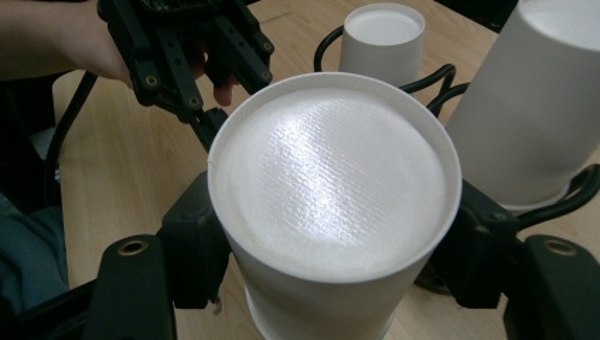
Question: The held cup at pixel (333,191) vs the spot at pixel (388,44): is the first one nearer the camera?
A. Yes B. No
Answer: A

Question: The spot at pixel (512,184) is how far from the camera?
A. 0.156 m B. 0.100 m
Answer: A

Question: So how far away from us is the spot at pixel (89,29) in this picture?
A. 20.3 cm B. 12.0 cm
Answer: A

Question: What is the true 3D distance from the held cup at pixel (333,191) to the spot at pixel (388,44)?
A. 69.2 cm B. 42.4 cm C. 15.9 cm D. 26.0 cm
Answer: C

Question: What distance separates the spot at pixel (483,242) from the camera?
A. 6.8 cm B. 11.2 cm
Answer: A

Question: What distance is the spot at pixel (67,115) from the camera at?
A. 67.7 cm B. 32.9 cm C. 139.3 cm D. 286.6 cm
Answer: B

